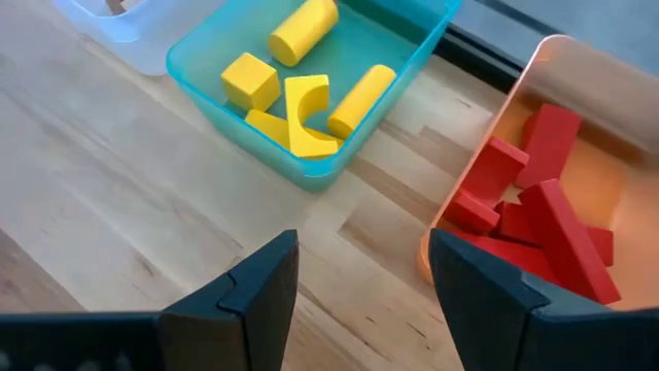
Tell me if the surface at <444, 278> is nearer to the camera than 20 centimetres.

yes

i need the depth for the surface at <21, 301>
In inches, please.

8.2 inches

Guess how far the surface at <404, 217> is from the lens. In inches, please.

9.5 inches

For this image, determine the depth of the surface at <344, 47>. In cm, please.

29.5 centimetres

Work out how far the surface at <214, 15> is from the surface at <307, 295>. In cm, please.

19.4 centimetres

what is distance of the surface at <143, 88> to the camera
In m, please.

0.272 metres

